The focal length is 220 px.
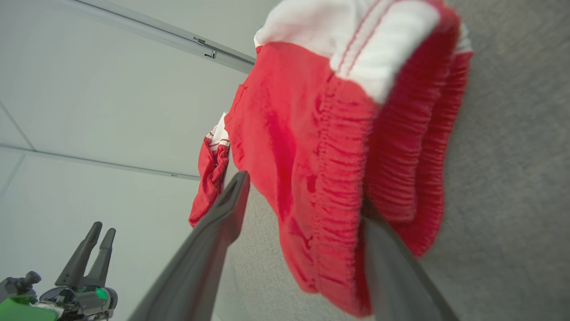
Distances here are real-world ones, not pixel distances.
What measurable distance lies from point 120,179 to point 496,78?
1.47 metres

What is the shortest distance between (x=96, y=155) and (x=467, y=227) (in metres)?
1.50

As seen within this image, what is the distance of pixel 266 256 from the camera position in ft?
0.80

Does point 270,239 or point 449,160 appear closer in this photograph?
point 449,160

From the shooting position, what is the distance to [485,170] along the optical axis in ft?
0.27

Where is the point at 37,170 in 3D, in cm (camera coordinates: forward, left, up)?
(97.0, 115.5, -4.5)

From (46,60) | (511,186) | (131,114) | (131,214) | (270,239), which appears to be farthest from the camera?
(131,214)

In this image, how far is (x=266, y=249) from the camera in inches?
9.66

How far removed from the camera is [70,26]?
1.973 feet

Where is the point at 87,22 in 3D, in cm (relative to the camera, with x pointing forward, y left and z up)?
(60.2, 57.1, 39.7)

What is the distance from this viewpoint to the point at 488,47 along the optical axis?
0.266 feet

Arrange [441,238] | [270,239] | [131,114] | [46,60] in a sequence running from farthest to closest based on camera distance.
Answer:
[131,114], [46,60], [270,239], [441,238]

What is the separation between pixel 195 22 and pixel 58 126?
831mm

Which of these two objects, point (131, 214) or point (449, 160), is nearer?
point (449, 160)

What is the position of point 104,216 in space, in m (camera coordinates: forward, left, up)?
(1.063, 0.892, -0.275)

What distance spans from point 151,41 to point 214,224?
81.4 cm

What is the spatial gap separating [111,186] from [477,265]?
4.761 feet

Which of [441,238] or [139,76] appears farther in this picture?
[139,76]

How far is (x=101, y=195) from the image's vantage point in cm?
108.9

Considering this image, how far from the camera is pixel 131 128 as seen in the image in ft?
3.25

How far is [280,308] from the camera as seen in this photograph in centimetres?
22.4

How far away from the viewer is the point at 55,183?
982 millimetres

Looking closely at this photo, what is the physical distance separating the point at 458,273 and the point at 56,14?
3.186 feet
